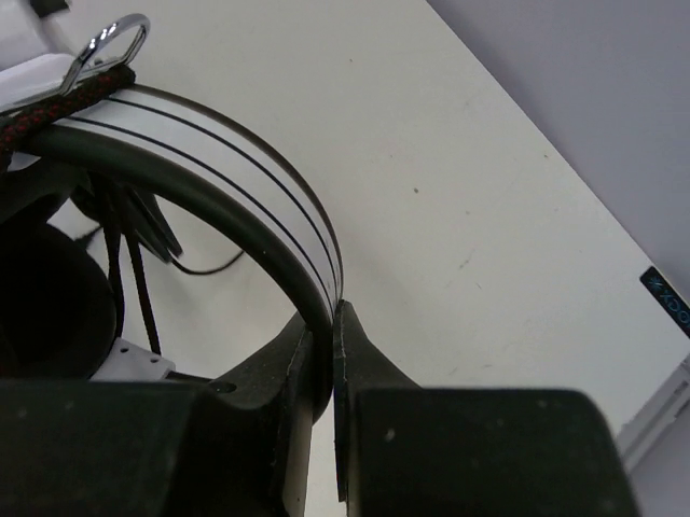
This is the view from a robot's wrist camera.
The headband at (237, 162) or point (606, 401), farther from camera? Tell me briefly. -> It's point (606, 401).
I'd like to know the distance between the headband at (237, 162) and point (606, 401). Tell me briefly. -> Around 22.5 in, point to point.
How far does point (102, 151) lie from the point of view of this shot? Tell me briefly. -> About 3.5 in from the camera.
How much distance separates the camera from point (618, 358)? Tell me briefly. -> 21.0 in from the camera.
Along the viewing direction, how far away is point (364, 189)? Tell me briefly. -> Its depth is about 21.1 in.
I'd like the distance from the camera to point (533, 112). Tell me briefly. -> Its depth is about 23.7 in.
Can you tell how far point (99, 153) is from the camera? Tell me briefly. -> Somewhere near 3.5 in.
